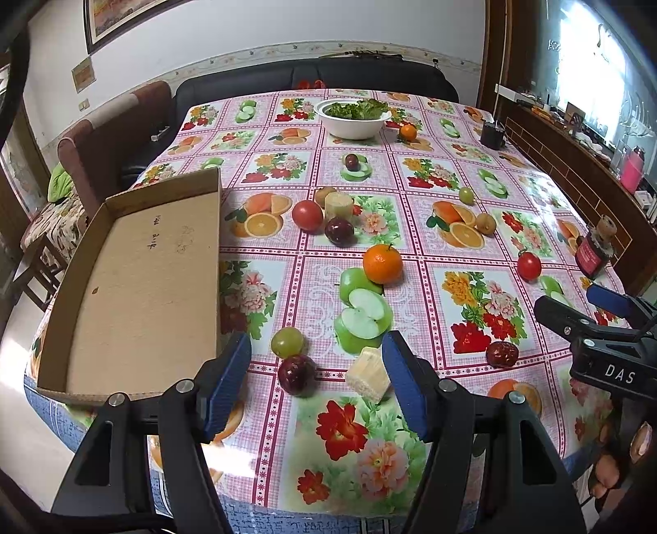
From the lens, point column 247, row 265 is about 249 millimetres away.
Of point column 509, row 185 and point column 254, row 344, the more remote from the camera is point column 509, row 185.
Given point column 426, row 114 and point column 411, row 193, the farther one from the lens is point column 426, row 114.
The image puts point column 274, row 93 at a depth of 524 millimetres.
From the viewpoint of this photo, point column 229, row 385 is 82 millimetres away.
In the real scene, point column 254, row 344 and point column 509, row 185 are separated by 478 millimetres, point to point.
